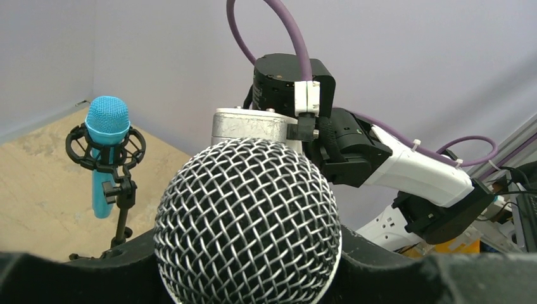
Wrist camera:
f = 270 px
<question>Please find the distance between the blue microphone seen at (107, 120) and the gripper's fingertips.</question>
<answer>about 27.1 cm</answer>
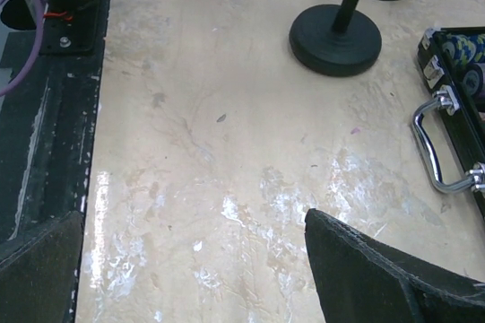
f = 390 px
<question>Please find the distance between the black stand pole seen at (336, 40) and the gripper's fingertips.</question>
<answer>about 40.0 cm</answer>
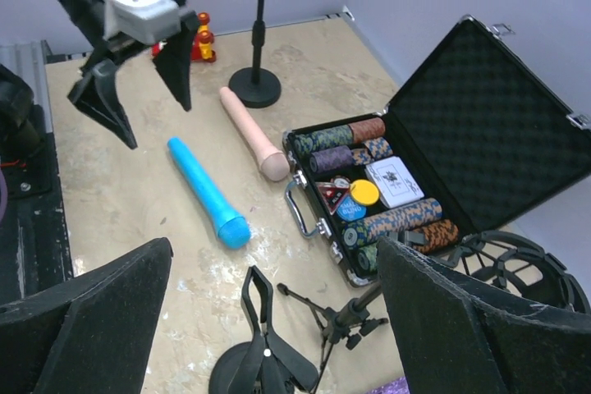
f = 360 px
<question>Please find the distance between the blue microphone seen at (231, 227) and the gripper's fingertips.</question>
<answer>about 38.1 cm</answer>
